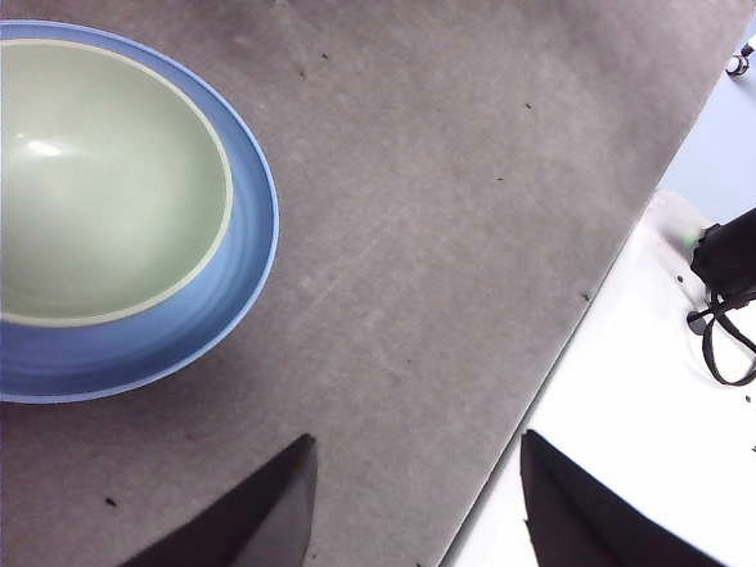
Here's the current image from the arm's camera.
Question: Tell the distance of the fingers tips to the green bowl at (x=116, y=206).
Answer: 23.0 centimetres

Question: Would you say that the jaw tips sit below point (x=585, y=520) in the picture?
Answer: no

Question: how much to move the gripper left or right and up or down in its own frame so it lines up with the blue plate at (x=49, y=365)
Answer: 15.2 centimetres to the left / 3.4 centimetres down

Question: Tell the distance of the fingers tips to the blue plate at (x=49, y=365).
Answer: 19.0 centimetres

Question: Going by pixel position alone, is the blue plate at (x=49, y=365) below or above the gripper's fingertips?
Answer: above

